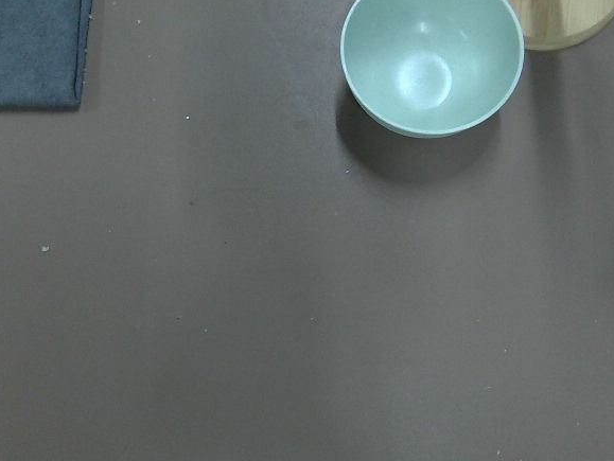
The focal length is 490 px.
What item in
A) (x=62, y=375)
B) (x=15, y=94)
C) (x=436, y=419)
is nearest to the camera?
(x=436, y=419)

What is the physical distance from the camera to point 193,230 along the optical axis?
0.41 m

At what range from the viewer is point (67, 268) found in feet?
1.35

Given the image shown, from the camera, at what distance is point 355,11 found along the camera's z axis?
36.8 cm

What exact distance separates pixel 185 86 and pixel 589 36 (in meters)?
0.34

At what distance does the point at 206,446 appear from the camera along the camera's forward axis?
0.38m

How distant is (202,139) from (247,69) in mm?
73

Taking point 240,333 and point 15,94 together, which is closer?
point 240,333

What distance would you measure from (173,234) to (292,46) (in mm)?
191

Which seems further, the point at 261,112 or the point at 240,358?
the point at 261,112

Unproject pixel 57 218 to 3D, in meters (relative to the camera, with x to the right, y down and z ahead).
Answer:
(-0.210, -0.010, 0.418)

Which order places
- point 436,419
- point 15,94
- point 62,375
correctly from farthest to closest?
1. point 15,94
2. point 62,375
3. point 436,419

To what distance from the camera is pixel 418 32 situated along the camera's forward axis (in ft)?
1.32

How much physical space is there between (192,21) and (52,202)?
7.81 inches

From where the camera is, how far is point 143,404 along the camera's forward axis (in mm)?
390

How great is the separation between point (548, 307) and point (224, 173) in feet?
0.93

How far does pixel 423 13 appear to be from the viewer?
0.40m

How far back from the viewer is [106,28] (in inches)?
17.36

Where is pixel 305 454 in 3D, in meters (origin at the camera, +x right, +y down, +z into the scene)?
(-0.001, 0.172, 0.376)

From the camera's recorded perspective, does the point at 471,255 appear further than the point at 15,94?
No

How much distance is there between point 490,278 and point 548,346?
67 mm

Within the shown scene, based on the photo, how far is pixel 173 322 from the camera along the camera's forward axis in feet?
1.31

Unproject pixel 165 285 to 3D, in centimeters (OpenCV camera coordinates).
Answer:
(-11.5, 4.5, 40.3)
